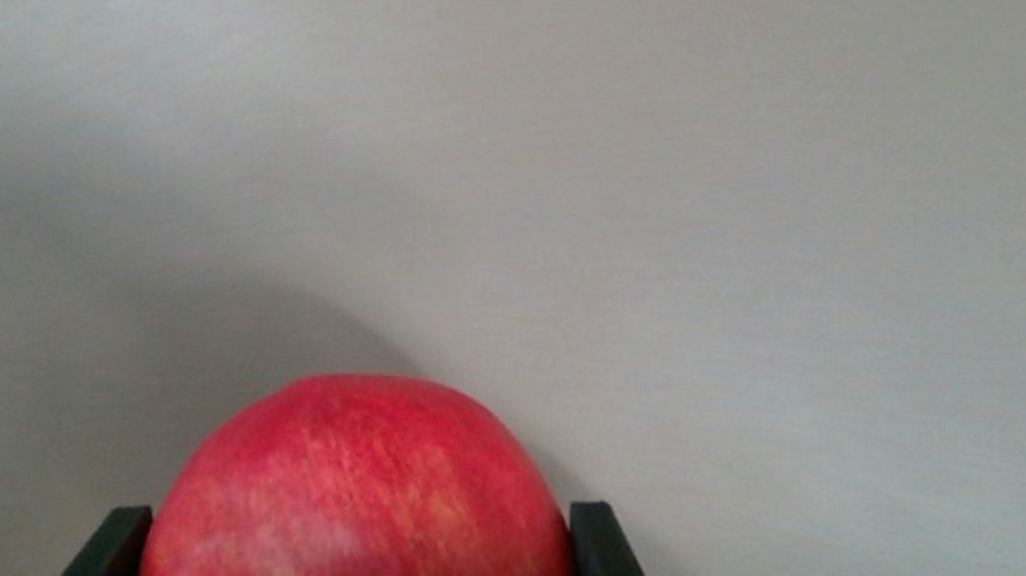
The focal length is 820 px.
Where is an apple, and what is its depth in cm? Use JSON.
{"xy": [357, 572], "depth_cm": 11.6}
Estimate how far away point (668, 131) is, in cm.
20.8
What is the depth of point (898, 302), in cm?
19.9
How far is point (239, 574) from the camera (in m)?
0.117
